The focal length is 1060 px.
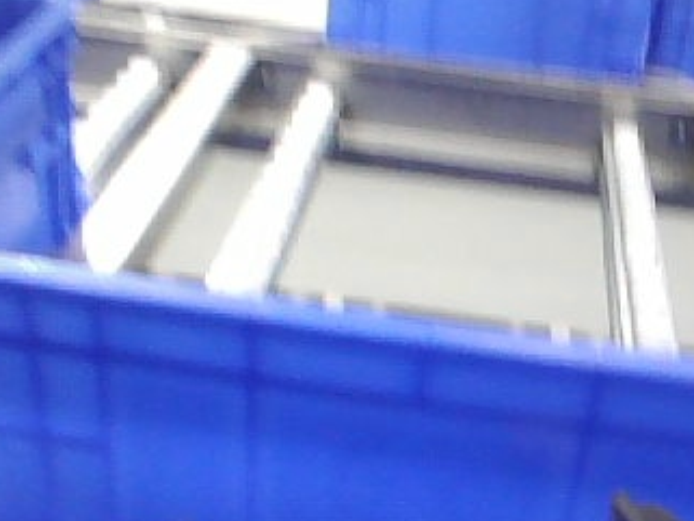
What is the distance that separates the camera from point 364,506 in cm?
46.7

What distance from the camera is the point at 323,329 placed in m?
0.424

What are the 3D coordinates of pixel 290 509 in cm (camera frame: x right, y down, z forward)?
(-2.5, 11.1, 47.3)

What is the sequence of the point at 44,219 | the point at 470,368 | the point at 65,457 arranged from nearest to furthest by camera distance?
the point at 470,368, the point at 65,457, the point at 44,219

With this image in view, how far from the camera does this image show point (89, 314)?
1.437ft

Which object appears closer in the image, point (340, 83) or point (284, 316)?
point (284, 316)

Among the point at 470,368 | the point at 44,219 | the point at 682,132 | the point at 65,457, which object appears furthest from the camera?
the point at 682,132

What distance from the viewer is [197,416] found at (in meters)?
0.455

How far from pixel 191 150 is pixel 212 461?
492 mm

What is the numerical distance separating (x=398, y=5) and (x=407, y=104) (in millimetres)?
404

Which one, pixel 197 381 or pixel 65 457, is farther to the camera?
pixel 65 457

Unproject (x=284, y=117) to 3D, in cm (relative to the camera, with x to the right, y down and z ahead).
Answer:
(-6.3, -14.4, 108.9)

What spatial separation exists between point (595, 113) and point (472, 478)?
70.1 cm

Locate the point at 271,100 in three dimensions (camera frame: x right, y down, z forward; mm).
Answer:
(-78, -165, 1113)

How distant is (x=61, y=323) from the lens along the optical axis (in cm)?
44.2

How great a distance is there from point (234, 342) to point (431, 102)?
2.290ft

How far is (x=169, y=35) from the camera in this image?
43.85 inches

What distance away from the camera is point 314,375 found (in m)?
0.435

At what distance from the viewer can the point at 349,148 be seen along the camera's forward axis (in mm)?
1084

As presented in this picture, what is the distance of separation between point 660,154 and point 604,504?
2.273 feet

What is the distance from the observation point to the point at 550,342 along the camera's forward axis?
42.2cm

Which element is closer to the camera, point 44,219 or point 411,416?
point 411,416

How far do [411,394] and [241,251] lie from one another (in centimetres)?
38.2
